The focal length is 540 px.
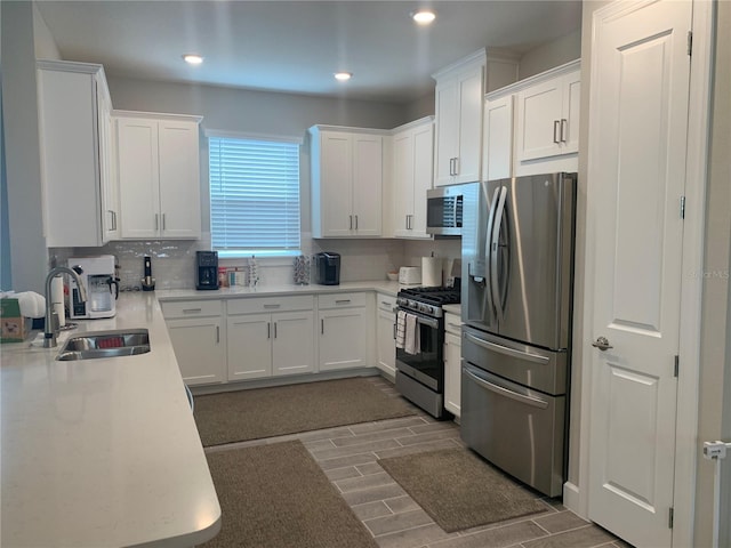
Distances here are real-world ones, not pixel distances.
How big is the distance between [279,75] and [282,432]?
2955 mm

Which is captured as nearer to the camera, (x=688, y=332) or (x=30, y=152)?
(x=688, y=332)

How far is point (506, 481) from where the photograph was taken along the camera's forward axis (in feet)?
10.5

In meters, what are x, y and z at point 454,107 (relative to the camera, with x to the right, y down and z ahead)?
(0.70, -1.32, 4.31)

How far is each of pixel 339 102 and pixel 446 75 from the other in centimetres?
153

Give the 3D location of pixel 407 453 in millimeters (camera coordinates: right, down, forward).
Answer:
(274, 1181, 3576)

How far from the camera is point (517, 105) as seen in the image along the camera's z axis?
139 inches

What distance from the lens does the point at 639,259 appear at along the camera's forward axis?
2.42m

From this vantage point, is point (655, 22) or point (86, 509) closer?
point (86, 509)

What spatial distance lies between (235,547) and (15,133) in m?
2.57

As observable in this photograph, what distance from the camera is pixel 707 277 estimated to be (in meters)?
2.13

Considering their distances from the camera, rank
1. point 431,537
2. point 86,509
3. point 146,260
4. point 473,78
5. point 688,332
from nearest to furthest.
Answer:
point 86,509
point 688,332
point 431,537
point 473,78
point 146,260

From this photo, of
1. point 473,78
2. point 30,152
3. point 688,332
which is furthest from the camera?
point 473,78

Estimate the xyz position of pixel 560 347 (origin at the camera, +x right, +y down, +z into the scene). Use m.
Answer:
(1.02, 0.38, 2.84)

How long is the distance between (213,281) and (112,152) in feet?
4.50

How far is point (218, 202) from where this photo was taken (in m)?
5.32

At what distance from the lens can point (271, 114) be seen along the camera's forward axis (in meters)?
5.38

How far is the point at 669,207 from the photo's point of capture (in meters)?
2.28

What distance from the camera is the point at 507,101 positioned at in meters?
3.62

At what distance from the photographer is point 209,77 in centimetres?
477

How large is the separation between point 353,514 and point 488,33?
10.2 feet

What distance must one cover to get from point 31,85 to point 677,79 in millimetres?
3324

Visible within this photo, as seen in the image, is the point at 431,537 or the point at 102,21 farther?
the point at 102,21
